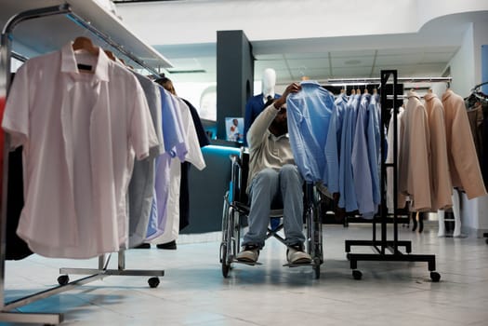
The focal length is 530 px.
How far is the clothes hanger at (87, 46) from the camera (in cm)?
196.9
